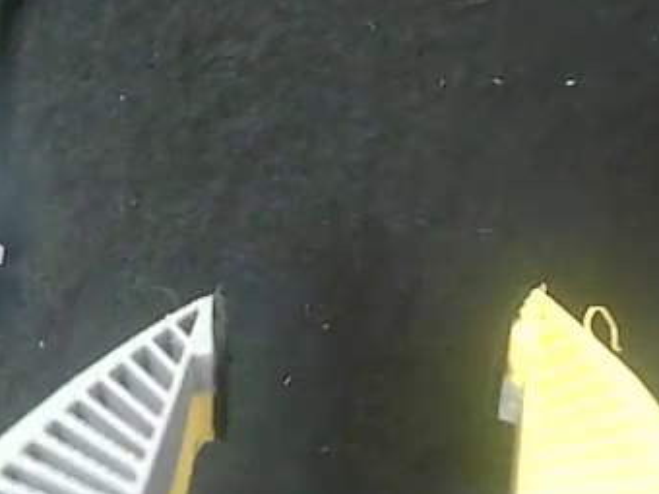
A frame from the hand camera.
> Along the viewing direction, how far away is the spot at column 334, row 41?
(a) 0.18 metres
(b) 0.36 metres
a
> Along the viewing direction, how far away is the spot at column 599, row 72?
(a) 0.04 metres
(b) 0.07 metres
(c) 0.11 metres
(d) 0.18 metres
d
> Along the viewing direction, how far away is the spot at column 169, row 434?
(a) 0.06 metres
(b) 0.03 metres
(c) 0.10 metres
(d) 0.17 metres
c
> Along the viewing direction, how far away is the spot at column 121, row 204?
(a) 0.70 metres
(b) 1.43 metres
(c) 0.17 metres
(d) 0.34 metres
c
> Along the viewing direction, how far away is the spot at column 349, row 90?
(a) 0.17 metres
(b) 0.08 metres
a
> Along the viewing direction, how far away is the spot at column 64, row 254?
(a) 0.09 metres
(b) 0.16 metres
b
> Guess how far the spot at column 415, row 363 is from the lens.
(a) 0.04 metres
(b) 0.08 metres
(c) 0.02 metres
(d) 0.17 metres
d
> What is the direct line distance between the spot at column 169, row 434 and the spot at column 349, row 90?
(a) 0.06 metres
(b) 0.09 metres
b
